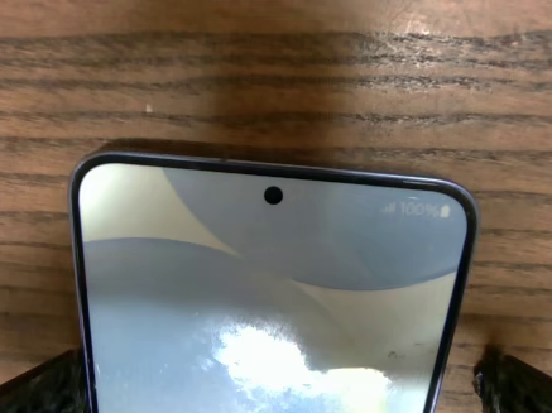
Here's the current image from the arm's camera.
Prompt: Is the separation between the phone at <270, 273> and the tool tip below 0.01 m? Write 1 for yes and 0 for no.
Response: 0

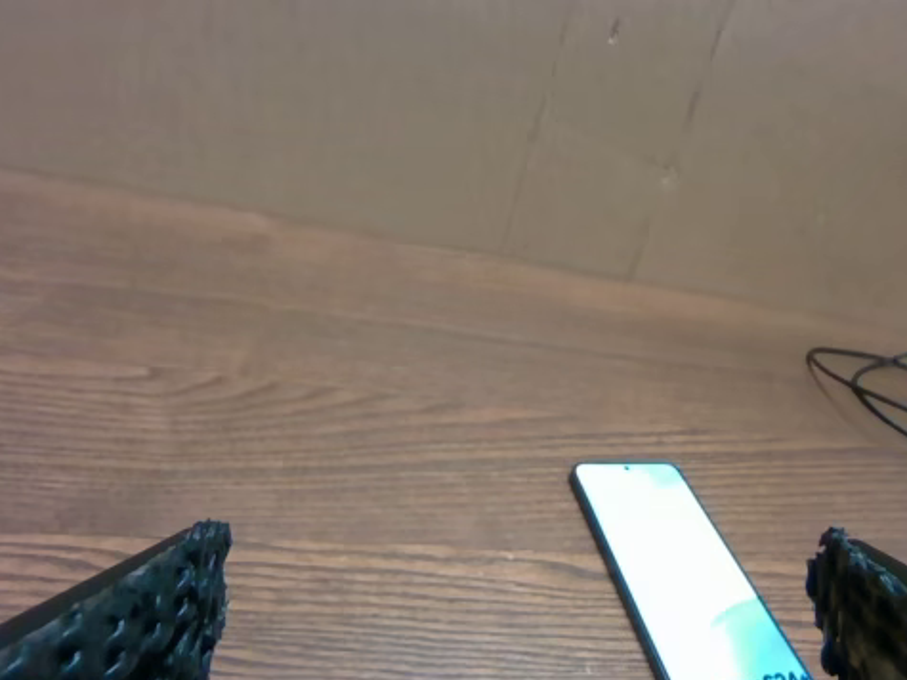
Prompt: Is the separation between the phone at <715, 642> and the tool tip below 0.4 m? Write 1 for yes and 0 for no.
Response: 1

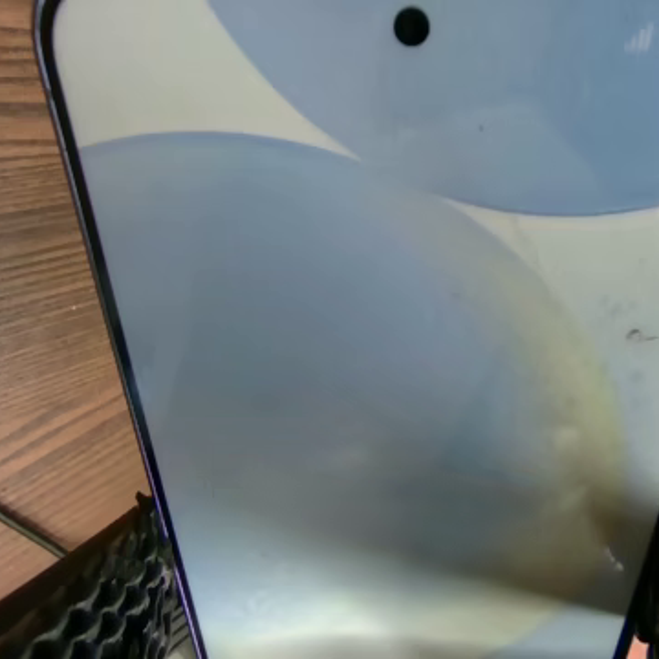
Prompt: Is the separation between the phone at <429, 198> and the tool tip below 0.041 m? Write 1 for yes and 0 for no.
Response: 0

